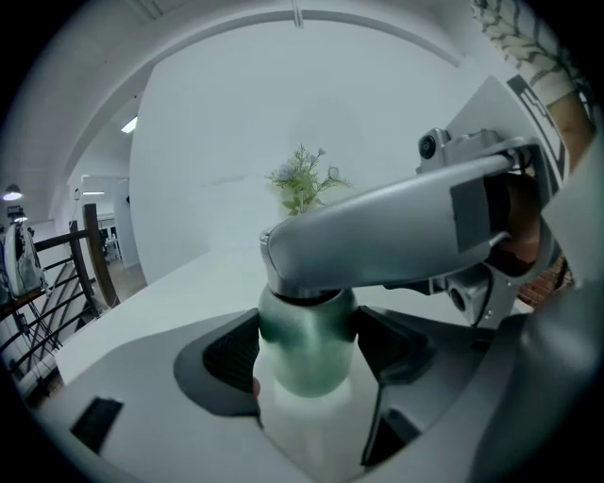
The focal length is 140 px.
Q1. Is the green bottle at (304,363) out past 200mm from the camera? Reply YES or NO.
A1. NO

Q2. Is the spot at (182,250) out past 230mm from the camera? Reply YES or NO.
A2. YES

Q3. Is the spot at (416,319) out past 43mm from the camera? Reply YES or NO.
A3. YES

Q4. Is the spot at (285,203) out past 730mm from the camera? Reply YES or NO.
A4. NO

Q5. Is the spot at (190,171) out past 200mm from the camera? Reply YES or NO.
A5. YES

Q6. Is the spot at (257,351) out past 70mm from the camera? Reply YES or NO.
A6. YES

Q7. How far is it from the spot at (183,319) over to the green bottle at (304,363) in mm?
A7. around 223mm

